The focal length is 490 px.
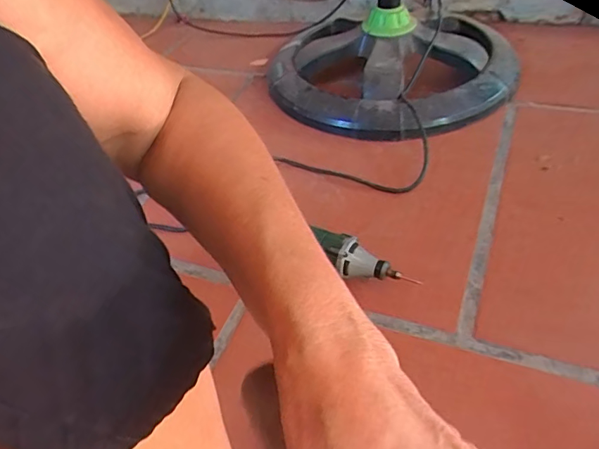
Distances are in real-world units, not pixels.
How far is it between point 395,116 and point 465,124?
115mm

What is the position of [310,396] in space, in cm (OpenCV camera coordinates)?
(0.3, 5.3, 15.0)

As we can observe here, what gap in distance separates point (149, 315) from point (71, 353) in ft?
0.114

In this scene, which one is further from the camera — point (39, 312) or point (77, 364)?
point (77, 364)

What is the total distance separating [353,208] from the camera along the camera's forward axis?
71.9 cm

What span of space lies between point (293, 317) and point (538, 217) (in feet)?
1.959

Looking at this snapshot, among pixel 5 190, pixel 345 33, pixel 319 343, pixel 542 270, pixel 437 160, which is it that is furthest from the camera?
pixel 345 33

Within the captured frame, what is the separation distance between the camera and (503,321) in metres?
0.568

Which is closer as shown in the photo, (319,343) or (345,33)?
(319,343)

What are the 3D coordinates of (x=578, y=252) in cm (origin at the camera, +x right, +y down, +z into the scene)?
(34.4, 3.4, 60.2)

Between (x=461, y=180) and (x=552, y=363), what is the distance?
1.031 ft

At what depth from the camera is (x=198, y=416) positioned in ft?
0.914

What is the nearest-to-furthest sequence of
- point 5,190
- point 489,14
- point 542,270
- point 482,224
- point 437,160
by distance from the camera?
point 5,190 → point 542,270 → point 482,224 → point 437,160 → point 489,14

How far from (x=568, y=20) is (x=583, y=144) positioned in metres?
0.404

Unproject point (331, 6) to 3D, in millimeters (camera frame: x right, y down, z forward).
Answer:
(77, -527, 1194)

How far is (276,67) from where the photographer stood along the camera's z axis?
3.278 feet

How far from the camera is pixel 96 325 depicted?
6.79 inches

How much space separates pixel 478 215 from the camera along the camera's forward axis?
2.238 feet

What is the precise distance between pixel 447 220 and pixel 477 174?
0.353ft

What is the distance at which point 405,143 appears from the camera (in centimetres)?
79.0

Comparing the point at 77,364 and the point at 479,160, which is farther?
the point at 479,160

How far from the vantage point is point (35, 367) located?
0.162 meters

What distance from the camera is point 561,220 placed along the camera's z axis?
2.151ft
